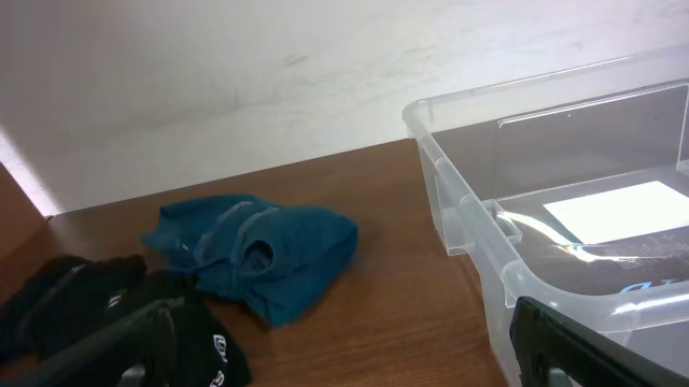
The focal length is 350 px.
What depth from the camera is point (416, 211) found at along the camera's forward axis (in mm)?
429

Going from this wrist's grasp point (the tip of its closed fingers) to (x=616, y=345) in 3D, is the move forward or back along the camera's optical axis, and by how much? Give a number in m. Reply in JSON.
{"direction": "back", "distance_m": 0.028}

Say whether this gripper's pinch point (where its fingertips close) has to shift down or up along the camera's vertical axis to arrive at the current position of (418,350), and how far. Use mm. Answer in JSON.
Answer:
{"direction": "down", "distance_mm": 88}

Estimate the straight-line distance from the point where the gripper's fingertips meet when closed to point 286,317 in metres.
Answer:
0.234

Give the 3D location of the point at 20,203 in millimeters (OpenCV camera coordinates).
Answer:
(-561, 16, 597)

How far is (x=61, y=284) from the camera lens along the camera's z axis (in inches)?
15.21

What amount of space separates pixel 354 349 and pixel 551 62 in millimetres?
562

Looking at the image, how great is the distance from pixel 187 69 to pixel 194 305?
40.1 centimetres

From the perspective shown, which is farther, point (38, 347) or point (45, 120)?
point (45, 120)

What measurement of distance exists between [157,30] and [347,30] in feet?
0.930

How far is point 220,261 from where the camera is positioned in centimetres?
34.7

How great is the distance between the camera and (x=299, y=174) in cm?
58.4

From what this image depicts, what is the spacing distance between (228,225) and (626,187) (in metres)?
0.430

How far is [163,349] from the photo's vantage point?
8.9 centimetres

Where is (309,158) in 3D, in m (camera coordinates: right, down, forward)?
(-0.066, -0.065, 0.632)

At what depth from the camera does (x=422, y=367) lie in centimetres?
25.8

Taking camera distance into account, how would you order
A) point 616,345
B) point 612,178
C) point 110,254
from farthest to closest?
point 110,254 → point 612,178 → point 616,345

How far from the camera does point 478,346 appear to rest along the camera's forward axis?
0.864ft

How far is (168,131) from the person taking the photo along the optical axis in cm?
59.2

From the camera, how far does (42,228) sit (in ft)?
2.014

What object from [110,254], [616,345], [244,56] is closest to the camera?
[616,345]

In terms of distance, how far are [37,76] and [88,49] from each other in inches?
3.86

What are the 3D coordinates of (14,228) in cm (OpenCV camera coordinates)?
(-55.2, 5.6, 57.6)

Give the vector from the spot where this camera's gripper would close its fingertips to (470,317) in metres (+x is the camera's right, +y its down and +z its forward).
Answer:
(0.103, 0.067, 0.190)

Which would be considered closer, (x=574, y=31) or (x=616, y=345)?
(x=616, y=345)

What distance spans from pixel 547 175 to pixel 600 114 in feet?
0.266

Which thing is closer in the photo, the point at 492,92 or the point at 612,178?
the point at 492,92
